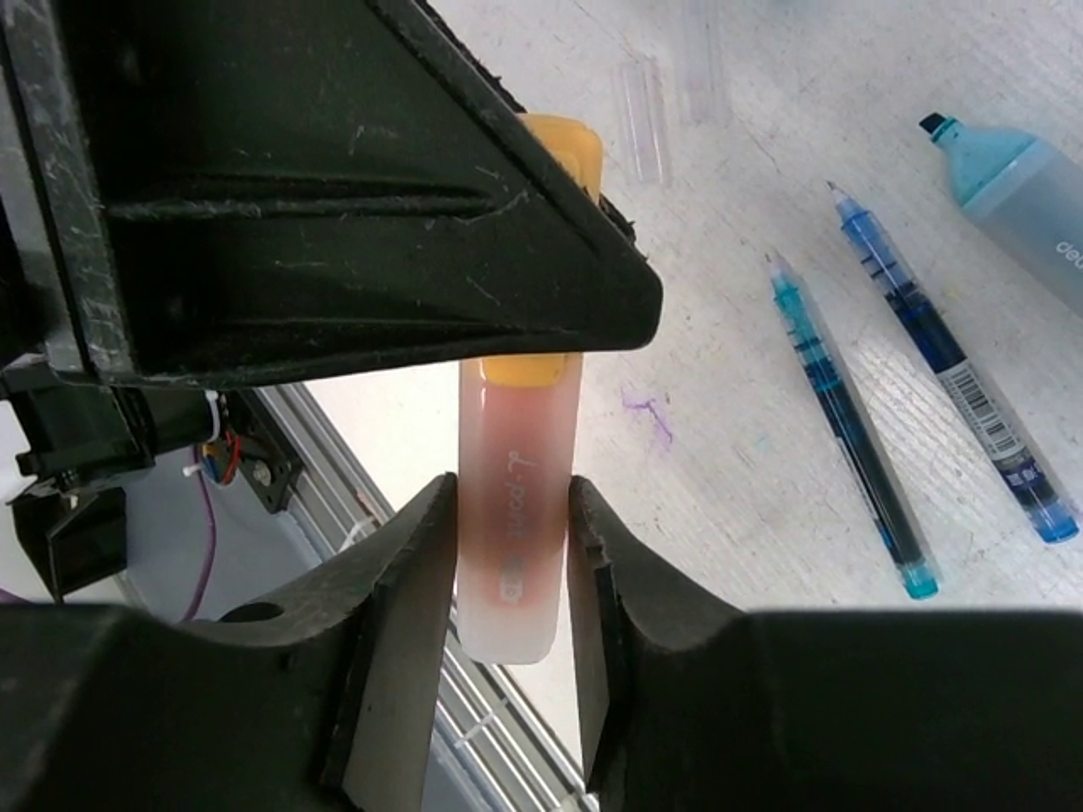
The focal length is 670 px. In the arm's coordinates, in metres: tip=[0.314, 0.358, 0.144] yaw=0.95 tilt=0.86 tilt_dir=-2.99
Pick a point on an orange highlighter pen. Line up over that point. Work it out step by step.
Orange highlighter pen: pixel (513, 559)
Spot straight below the gripper: (741, 380)
Error right in the picture: about 0.010 m (as if seen from straight overhead; perspective puts the point's pixel left of the landing spot)
Error up in the picture: about -0.009 m
Picture right, in the arm's axes = (cos(yaw), sin(yaw)) = (cos(0.95), sin(0.95)) = (0.582, 0.813)
Picture up, in the arm's axes = (-sin(yaw), cos(yaw)) = (-0.813, 0.582)
Move = error right * picture right + error up * picture up = 0.010 * (0.582, 0.813) + (-0.009) * (-0.813, 0.582) = (0.013, 0.003) m
Target = tip + move = (0.314, 0.358) + (0.013, 0.003) = (0.327, 0.361) m
Length of the move = sqrt(0.013^2 + 0.003^2) = 0.013 m
Lined up before moving (within 0.02 m)? 0.013 < 0.02, so yes
